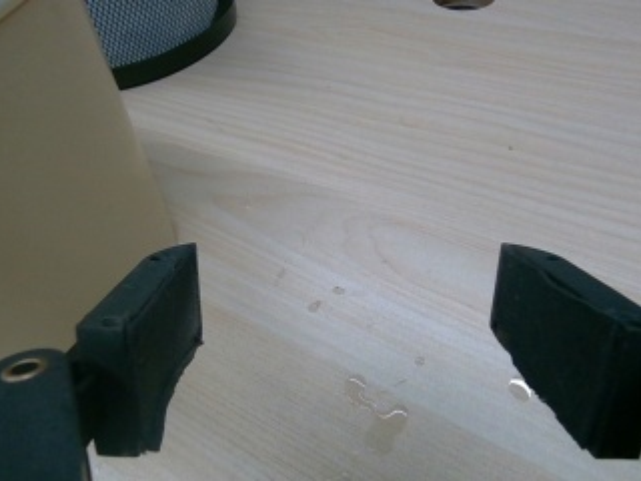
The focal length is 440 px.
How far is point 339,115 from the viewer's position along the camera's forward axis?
270mm

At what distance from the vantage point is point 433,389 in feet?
0.532

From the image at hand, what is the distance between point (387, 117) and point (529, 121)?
80 millimetres

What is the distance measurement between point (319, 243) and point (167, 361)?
136 mm

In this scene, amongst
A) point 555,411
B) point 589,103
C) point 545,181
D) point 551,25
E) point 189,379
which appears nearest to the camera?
point 555,411

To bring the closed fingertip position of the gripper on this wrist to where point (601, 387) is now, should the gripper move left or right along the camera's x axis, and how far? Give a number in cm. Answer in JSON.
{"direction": "right", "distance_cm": 3.9}

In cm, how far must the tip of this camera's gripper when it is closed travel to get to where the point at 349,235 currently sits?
9.9

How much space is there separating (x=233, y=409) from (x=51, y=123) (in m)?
0.115

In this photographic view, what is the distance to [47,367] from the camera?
0.060 metres

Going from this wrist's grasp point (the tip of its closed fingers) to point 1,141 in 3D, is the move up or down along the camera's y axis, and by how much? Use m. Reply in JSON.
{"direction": "up", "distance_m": 0.032}

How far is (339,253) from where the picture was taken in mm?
205

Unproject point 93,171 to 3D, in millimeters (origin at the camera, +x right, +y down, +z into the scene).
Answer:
(-76, -23, 142)

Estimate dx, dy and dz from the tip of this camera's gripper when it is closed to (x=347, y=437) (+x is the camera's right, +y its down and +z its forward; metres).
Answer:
(0.004, 0.063, 0.042)

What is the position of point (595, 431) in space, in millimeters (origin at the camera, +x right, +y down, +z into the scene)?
(44, 31, 71)

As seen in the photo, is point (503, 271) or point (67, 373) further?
point (503, 271)

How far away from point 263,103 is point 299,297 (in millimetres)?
152

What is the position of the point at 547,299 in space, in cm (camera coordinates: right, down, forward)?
(4.2, 1.1, 8.1)

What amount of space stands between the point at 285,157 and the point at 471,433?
0.553 ft

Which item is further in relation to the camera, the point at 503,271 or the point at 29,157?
the point at 29,157

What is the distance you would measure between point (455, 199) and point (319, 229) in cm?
7.0

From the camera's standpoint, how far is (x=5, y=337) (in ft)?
0.412

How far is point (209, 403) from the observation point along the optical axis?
0.545 ft

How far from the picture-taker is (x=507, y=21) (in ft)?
1.059

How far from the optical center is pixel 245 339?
18.1cm

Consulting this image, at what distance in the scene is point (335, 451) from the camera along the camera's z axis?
0.498ft

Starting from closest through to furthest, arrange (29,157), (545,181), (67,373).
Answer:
1. (67,373)
2. (29,157)
3. (545,181)
